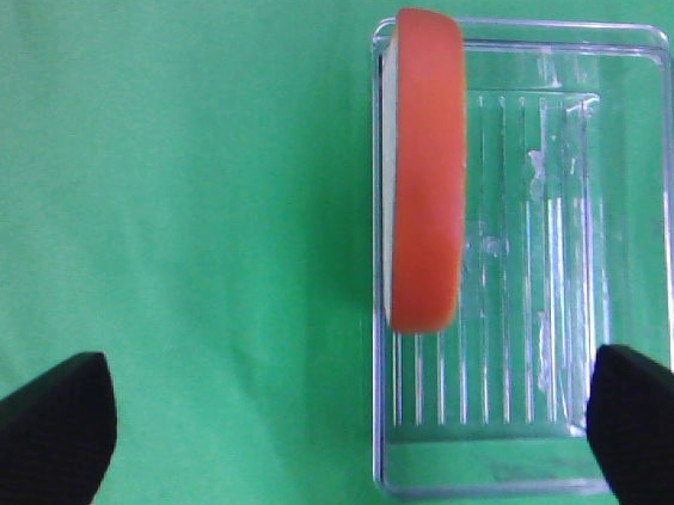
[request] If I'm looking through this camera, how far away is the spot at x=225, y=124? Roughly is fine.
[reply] Approx. 0.29 m
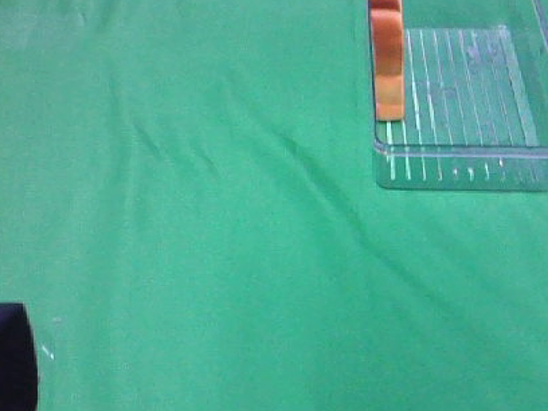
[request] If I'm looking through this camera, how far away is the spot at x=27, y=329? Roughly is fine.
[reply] Approx. 0.12 m
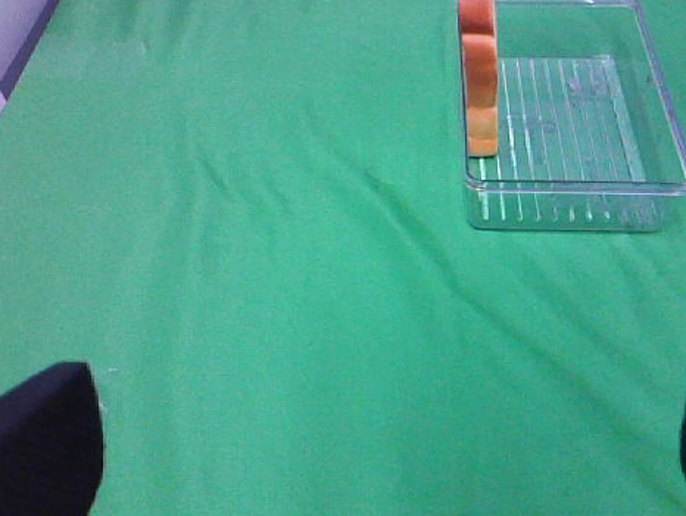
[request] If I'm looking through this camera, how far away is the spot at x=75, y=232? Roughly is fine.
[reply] Approx. 0.47 m
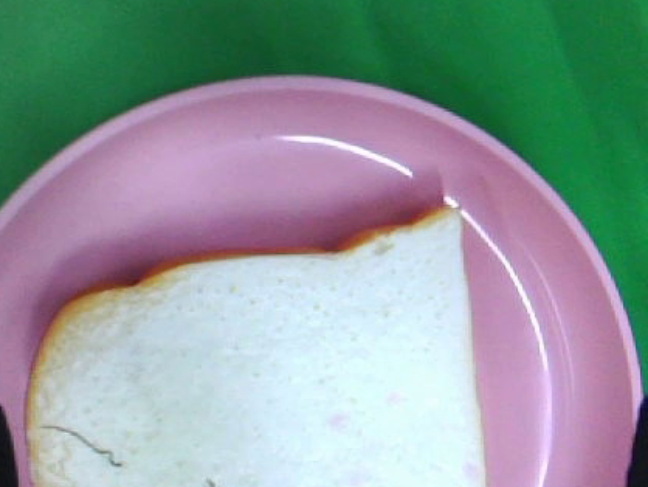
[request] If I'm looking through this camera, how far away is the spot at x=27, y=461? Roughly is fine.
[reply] Approx. 0.23 m
